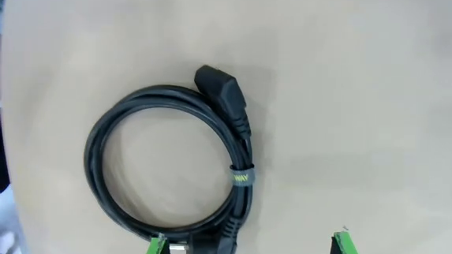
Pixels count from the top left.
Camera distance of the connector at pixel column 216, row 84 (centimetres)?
18.1 cm

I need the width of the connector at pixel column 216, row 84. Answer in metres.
0.019 m

